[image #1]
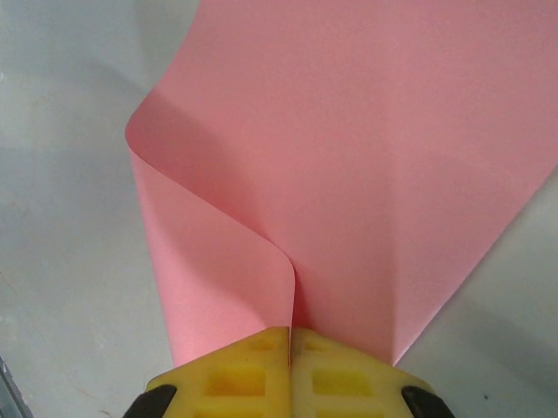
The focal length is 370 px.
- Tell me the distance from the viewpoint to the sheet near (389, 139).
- 7.7 cm
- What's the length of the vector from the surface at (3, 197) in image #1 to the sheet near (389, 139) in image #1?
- 22.2 cm
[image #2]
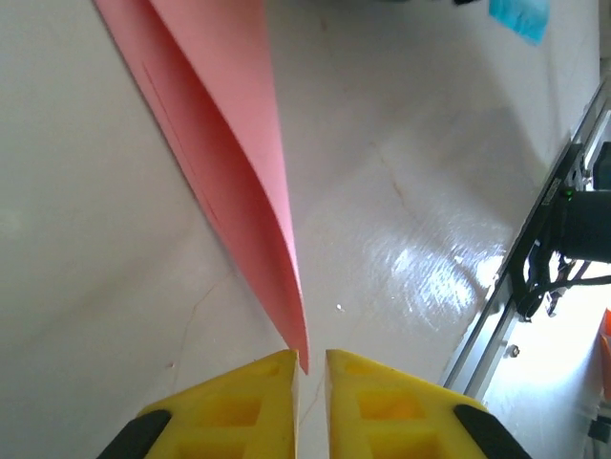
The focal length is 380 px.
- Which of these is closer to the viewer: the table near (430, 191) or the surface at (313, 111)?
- The surface at (313, 111)
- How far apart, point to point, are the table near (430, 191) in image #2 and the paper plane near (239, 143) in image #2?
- 11.8 cm
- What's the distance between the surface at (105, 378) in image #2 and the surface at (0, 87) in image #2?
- 6.7 cm
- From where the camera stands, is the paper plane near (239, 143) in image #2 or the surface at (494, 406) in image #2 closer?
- The paper plane near (239, 143) in image #2
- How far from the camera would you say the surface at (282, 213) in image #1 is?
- 9.4 cm
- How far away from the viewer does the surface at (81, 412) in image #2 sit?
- 8.7 cm
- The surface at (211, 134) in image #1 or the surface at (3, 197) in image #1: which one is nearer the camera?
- The surface at (211, 134) in image #1
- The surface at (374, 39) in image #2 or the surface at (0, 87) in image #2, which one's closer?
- The surface at (0, 87) in image #2
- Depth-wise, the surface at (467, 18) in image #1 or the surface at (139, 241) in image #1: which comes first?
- The surface at (467, 18) in image #1
